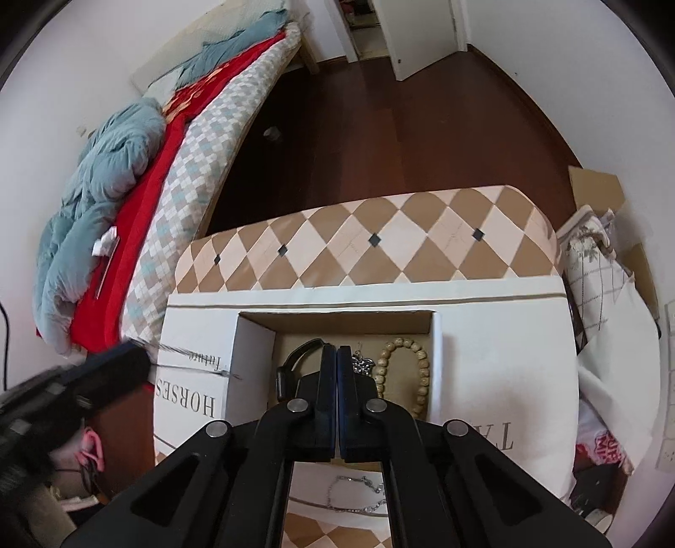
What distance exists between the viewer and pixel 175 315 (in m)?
0.37

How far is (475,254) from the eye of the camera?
0.25 m

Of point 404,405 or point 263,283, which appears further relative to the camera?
point 263,283

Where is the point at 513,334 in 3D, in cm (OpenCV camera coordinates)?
(17.6, 4.8, 21.1)

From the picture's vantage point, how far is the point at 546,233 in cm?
23.0

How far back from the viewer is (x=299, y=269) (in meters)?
0.32

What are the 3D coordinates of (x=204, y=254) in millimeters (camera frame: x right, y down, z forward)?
(-216, -53, 391)

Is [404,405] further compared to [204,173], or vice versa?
[204,173]

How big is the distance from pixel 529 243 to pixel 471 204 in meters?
0.09

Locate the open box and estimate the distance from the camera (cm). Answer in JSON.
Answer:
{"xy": [253, 337], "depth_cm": 25.4}

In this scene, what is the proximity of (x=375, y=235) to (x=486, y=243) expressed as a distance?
13.0 cm

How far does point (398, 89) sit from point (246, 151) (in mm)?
944

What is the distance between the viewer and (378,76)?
1.25 metres

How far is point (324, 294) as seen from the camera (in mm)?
293

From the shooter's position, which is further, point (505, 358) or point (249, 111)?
point (249, 111)

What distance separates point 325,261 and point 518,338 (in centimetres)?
23.3

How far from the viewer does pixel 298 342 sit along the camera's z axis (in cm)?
28.1

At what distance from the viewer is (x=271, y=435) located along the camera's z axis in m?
0.07

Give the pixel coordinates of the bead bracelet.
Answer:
(403, 371)
